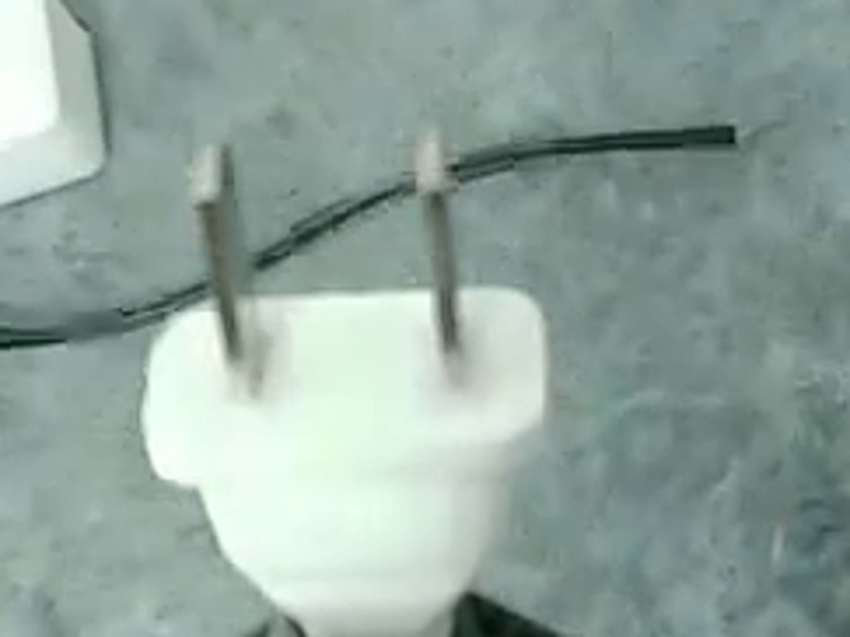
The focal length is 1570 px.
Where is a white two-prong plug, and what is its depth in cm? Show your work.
Position in the image: (348, 428)
Opposite edges: (145, 394), (505, 484)
Apparent size = √((505 - 145)² + (484 - 394)²) = 371 px
True size ≈ 2.3 cm
Distance = focal length · true size / apparent size = 1570 · 2.3 / 371 = 9.7 cm
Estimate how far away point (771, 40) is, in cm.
24.4
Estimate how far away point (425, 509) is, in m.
0.098
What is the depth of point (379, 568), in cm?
10.2
